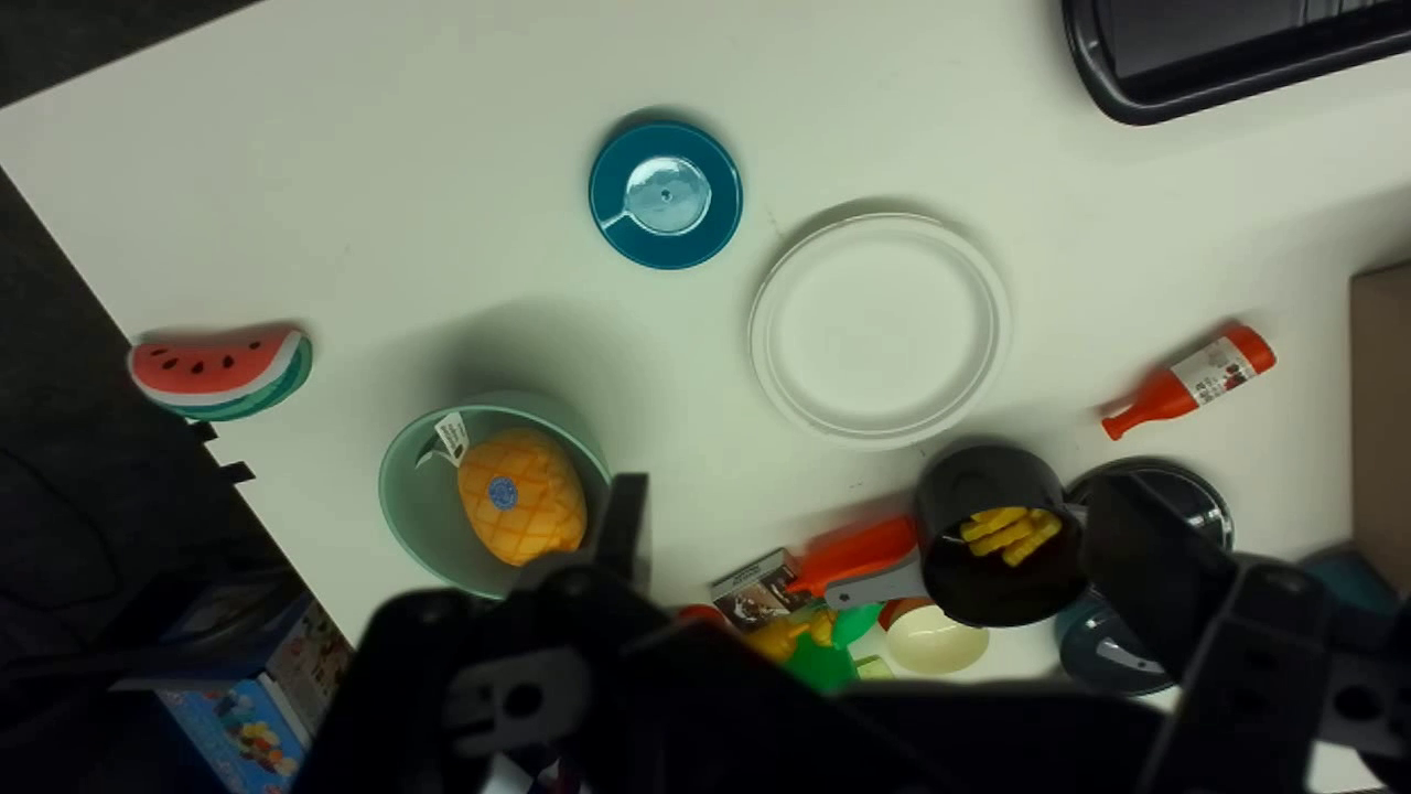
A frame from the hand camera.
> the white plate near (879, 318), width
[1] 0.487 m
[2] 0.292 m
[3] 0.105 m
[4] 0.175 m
[4]
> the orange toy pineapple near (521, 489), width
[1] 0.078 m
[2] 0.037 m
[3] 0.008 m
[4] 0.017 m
[1]
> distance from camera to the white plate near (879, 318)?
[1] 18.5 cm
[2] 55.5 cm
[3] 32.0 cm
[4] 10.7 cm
[2]
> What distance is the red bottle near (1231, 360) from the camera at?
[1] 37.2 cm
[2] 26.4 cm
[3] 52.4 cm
[3]
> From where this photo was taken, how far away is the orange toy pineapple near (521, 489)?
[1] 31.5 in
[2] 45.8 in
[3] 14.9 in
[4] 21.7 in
[4]
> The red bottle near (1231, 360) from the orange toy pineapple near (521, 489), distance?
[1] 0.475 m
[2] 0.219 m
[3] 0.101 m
[1]
